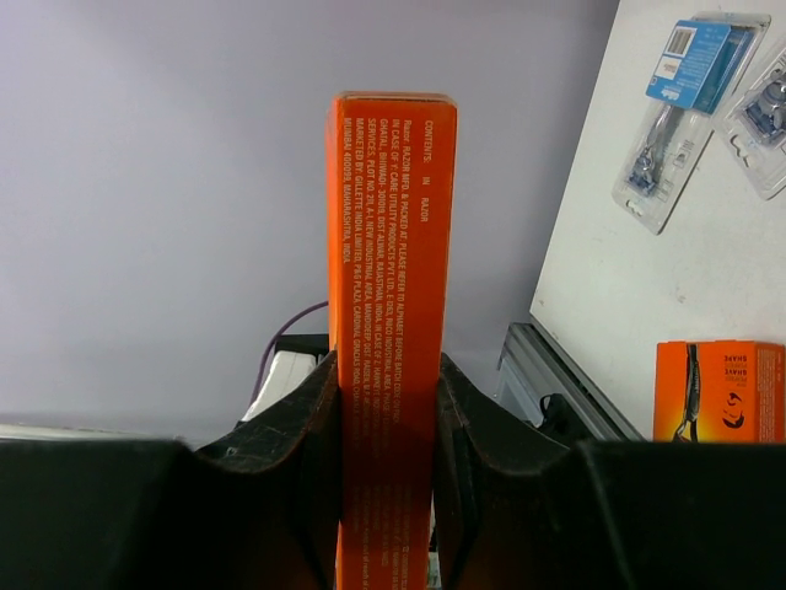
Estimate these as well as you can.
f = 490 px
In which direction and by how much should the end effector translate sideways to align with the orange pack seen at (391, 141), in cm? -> Right by 0.3 centimeters
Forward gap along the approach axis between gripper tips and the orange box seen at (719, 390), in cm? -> About 9.6 centimeters
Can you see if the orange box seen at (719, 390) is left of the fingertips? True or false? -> False
